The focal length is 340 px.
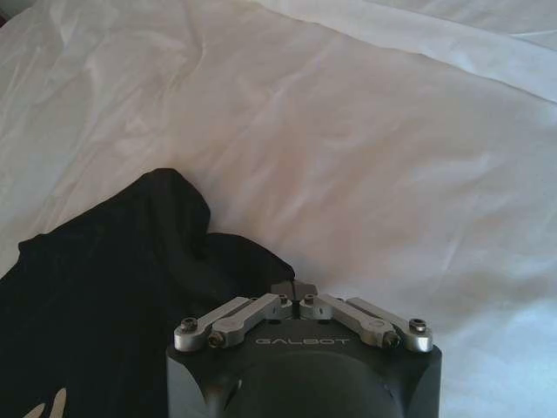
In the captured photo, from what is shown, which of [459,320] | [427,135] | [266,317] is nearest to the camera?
[266,317]

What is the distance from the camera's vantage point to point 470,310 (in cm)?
19.2

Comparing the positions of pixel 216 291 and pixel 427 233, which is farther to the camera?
pixel 216 291

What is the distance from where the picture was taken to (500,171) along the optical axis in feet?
0.718

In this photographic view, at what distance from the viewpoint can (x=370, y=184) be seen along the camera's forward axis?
0.259 meters

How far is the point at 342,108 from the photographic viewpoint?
0.309m

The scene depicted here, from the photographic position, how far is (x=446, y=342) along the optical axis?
19.0cm

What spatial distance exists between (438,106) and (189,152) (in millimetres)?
249

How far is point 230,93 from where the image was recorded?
391 millimetres

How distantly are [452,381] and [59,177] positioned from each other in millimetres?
519

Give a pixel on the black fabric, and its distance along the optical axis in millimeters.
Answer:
[105,297], 325 millimeters

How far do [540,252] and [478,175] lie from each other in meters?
0.059

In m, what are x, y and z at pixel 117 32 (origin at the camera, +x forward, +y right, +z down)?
(0.643, -0.298, -0.340)

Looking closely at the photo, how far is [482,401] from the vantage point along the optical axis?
0.175 meters

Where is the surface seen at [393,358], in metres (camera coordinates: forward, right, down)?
(0.113, 0.040, 0.049)

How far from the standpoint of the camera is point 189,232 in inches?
12.53

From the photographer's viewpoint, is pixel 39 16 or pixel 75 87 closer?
pixel 75 87

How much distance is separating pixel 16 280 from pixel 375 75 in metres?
0.442
